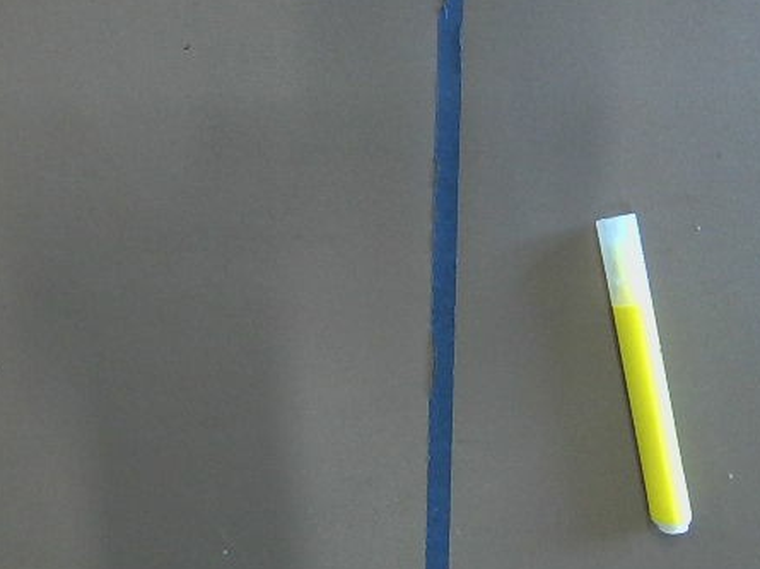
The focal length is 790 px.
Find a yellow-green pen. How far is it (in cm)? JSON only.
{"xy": [619, 233], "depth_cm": 32.1}
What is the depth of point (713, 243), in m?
0.32
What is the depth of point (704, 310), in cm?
32.5
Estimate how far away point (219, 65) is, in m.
0.33
